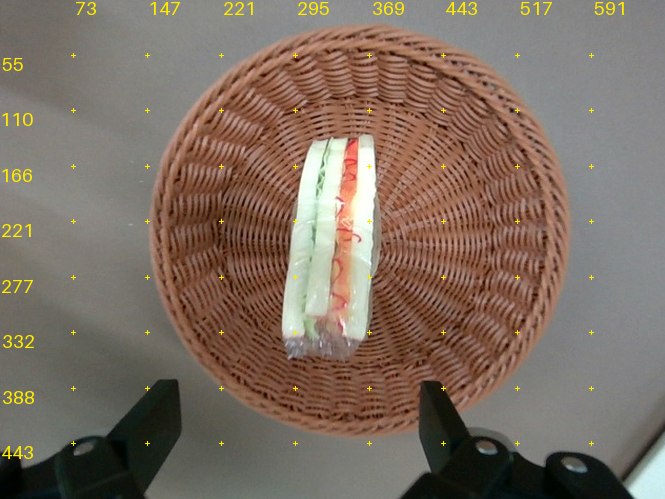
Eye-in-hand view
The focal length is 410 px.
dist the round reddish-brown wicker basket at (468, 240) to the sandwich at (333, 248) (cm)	13.4
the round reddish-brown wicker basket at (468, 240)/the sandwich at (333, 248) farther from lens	round reddish-brown wicker basket
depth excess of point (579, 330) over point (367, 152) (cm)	7.3
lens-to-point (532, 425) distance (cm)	36.6
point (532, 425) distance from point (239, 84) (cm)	37.5
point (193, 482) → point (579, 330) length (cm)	39.0
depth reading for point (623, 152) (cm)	31.4
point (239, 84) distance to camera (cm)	26.7
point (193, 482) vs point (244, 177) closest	point (244, 177)
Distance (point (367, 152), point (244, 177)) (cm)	10.7
